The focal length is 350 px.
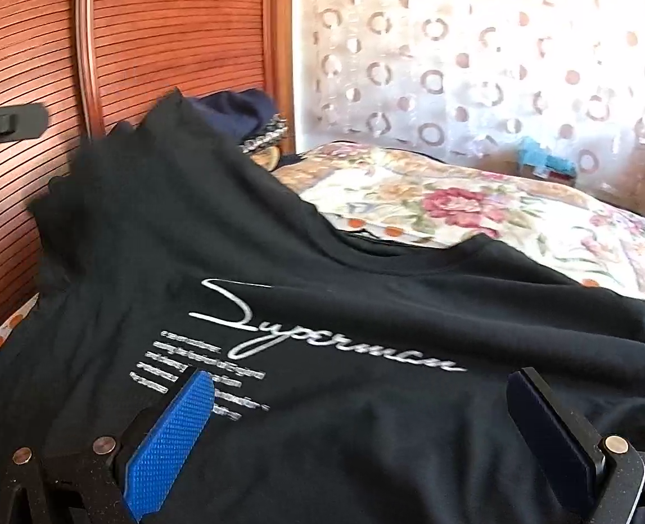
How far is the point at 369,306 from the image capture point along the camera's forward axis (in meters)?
0.26

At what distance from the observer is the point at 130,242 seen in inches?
11.63

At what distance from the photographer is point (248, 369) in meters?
0.23

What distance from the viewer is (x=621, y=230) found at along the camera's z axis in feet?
2.68

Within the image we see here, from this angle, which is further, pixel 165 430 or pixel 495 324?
pixel 495 324

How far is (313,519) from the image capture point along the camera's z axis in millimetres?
141

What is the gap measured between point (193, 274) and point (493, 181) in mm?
1093

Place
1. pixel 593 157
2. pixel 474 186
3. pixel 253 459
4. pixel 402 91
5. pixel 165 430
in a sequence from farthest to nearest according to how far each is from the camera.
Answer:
pixel 402 91
pixel 593 157
pixel 474 186
pixel 253 459
pixel 165 430

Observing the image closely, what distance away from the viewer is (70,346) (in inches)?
9.29

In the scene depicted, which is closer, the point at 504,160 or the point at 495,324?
the point at 495,324

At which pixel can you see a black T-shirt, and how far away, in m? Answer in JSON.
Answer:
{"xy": [364, 339], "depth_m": 0.245}

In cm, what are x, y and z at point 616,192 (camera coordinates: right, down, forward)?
(153.6, -38.9, 134.1)

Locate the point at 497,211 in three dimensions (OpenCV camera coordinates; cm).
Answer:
(50.1, -15.1, 91.6)

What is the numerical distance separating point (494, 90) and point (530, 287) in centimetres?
168.6

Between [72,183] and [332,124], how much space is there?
195.8 centimetres

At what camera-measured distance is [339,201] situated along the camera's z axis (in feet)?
3.23

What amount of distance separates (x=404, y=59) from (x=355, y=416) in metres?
1.91

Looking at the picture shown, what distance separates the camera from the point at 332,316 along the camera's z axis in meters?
0.26
